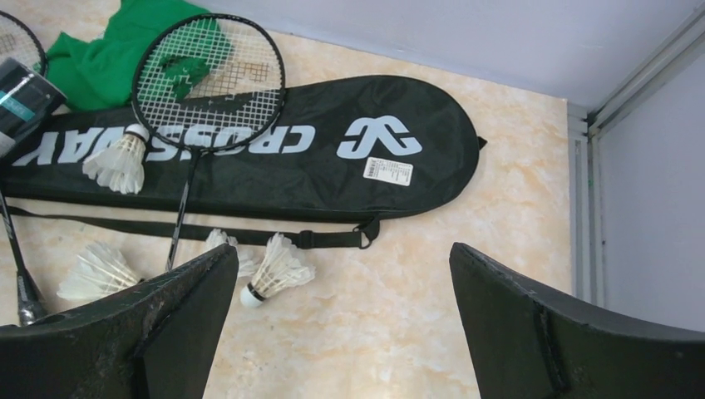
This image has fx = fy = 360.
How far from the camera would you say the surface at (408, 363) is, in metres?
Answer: Estimated at 0.393 metres.
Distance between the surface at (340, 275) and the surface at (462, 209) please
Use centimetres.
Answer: That's roughly 18.5 centimetres.
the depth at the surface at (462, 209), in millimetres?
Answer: Roughly 477 millimetres.
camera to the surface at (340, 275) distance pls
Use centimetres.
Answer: It's 42.9 centimetres away.
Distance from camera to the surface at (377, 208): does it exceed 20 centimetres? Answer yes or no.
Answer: yes
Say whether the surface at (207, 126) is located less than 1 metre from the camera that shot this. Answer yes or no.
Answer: yes
